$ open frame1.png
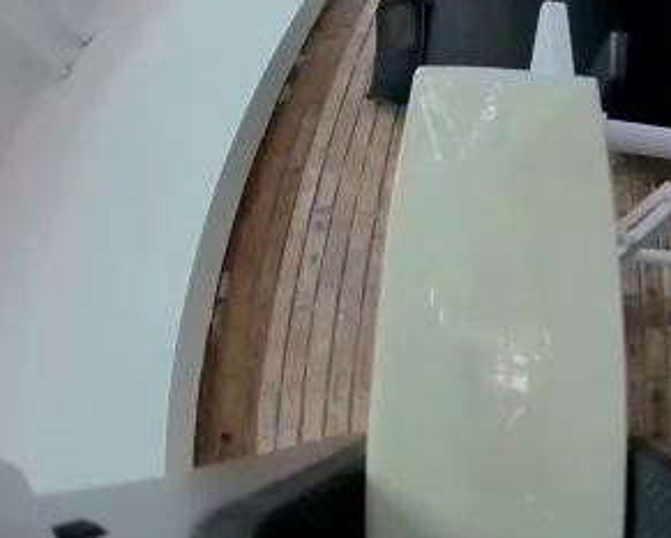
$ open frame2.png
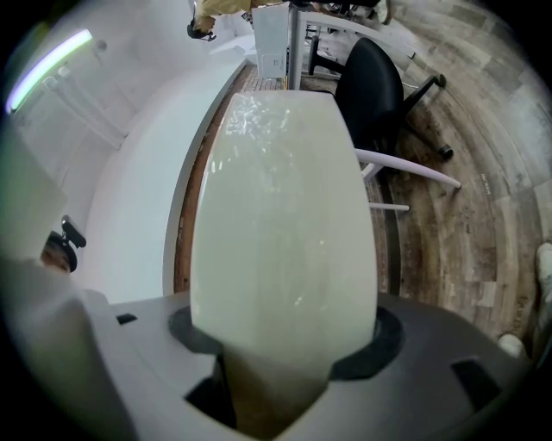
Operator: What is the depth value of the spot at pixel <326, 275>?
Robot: 6.0 cm
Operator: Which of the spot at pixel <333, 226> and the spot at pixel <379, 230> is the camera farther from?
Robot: the spot at pixel <379, 230>
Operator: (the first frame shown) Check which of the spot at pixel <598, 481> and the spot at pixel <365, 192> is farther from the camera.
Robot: the spot at pixel <365, 192>
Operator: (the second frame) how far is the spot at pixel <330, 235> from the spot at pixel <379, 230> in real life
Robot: 88.5 cm
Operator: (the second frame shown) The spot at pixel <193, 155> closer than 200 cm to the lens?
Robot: yes
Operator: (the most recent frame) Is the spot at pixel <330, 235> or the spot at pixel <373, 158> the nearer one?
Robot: the spot at pixel <330, 235>
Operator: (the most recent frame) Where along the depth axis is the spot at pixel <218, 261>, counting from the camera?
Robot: 6.0 cm
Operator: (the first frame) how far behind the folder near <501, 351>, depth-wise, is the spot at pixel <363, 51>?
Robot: 100.4 cm
